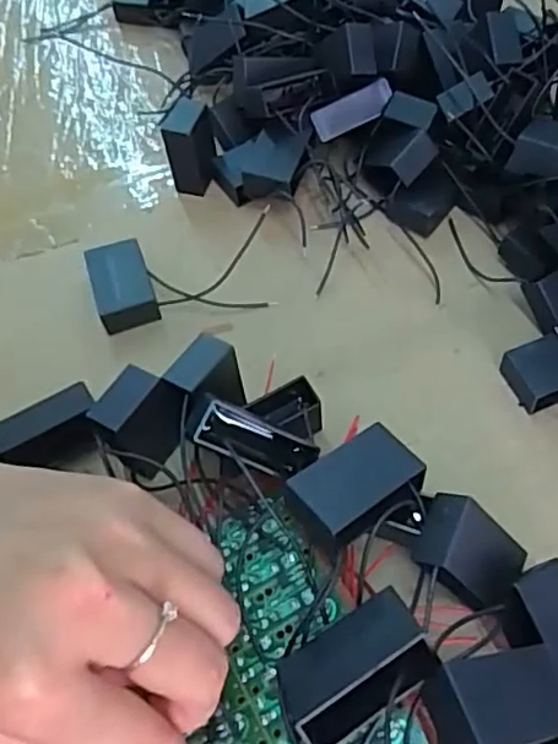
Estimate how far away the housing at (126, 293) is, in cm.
36.1
